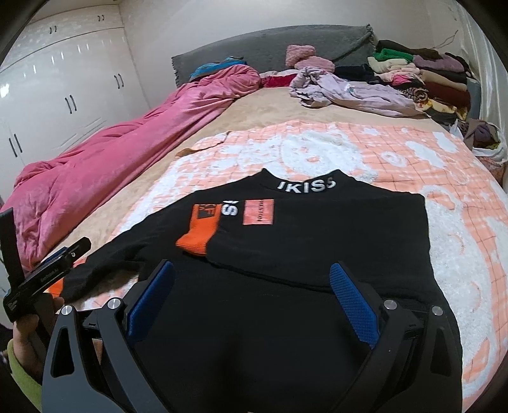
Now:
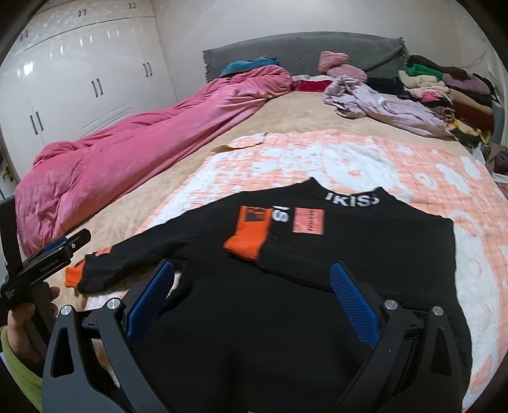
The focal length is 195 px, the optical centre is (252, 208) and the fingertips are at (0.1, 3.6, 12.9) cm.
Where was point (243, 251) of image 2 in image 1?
[193, 247]
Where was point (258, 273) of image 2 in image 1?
[210, 268]
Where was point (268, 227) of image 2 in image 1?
[217, 222]
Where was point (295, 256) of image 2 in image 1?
[243, 248]
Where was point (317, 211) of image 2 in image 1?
[267, 201]
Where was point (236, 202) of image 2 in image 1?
[190, 201]
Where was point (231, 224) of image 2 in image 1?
[186, 223]
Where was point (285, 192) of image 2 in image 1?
[236, 186]
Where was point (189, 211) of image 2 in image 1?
[150, 215]
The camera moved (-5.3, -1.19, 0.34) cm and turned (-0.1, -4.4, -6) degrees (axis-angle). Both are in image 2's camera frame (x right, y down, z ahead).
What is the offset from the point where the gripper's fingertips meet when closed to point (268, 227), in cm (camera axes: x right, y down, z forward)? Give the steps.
In image 1: (217, 222)
Lens distortion: small
Corrected for the turn = (217, 222) rotated by (0.1, 4.4, 6) degrees = (231, 219)
Disparity in x = 231 − 268 = -37 px
Pixels from centre = 231 − 252 = -21 px
Depth = (focal length × move right − pixels from centre × move ahead) ÷ disparity = (195 × (-5.3) − (-21) × 0.34) ÷ (-37) = (-1033.5 − (-7.14)) ÷ (-37) = -1026.36 ÷ (-37) = 27.7 cm
Right of the camera = (x − centre x) × depth ÷ focal length = (268 − 252) × 27.7 ÷ 195 = 2.3 cm
Down from the camera = (y − centre y) × depth ÷ focal length = (227 − 208) × 27.7 ÷ 195 = 2.7 cm
From the fingertips = (right, down, depth) − fingertips = (2.3, 2.7, 27.7) − (0.1, 3.6, 12.9) = (2.2, -0.9, 14.8) cm
Between the fingers? no
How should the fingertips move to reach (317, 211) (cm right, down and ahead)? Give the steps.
In image 1: (267, 201)
Lens distortion: too large to triangulate
Estimated depth ≈ 28.8 cm
Right of the camera ≈ 10.0 cm
Down from the camera ≈ 0.3 cm
From the fingertips = (right, down, depth) − fingertips = (10.0, 0.3, 28.8) − (0.1, 3.6, 12.9) = (9.9, -3.3, 15.9) cm
Between the fingers? no
